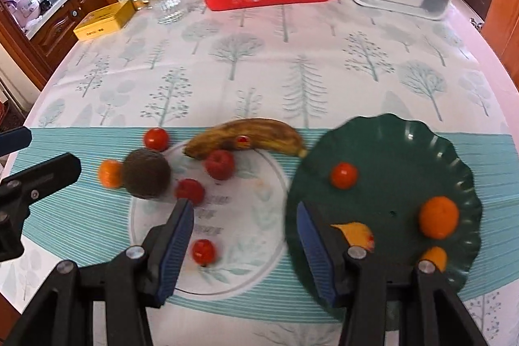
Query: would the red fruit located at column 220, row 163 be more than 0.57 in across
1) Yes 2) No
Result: 1)
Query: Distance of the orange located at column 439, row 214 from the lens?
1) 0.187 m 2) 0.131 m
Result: 1)
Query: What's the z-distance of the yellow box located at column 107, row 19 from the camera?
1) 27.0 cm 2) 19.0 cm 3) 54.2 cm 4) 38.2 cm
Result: 3)
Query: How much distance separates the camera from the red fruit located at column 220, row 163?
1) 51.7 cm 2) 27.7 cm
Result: 2)
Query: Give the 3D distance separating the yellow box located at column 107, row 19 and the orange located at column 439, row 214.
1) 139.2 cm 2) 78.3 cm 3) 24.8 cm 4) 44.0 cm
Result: 2)
